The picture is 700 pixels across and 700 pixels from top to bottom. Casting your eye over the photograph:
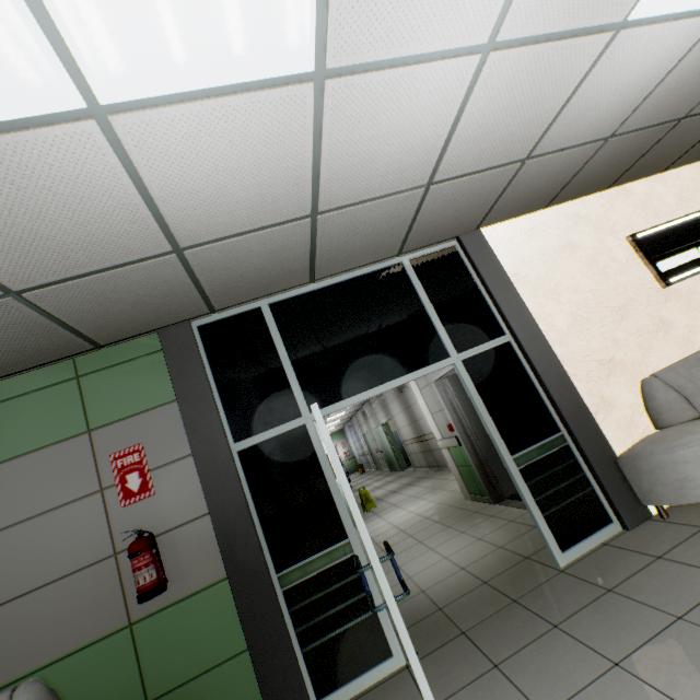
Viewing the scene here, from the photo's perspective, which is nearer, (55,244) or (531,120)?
(55,244)

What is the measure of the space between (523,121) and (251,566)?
3.98m

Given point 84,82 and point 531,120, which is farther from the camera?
point 531,120

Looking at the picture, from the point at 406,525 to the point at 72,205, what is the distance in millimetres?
6514

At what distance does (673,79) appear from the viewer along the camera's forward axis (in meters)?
2.89

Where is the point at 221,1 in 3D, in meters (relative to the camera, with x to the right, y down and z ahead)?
(-0.48, -1.30, 1.31)

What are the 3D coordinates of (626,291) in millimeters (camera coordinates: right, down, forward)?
(3187, -675, 4039)

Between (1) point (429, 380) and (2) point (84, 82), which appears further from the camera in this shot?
(1) point (429, 380)

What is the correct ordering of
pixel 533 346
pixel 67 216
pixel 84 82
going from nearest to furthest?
pixel 84 82, pixel 67 216, pixel 533 346

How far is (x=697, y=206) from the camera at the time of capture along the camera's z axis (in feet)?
15.2

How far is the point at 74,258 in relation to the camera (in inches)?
83.4

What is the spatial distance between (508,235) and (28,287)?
14.4 feet

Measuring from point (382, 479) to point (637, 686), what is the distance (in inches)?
524

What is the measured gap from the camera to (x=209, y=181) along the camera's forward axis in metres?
2.00

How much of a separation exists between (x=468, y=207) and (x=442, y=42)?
5.97ft

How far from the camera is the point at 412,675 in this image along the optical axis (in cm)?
253

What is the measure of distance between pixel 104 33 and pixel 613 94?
3.42 metres

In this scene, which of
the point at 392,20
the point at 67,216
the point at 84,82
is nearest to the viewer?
the point at 84,82

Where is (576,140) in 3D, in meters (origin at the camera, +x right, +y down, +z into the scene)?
(2.04, -1.89, 3.15)

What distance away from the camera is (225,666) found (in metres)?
2.54

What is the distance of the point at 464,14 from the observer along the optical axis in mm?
1716

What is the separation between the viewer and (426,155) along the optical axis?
99.8 inches

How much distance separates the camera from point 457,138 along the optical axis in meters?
2.50
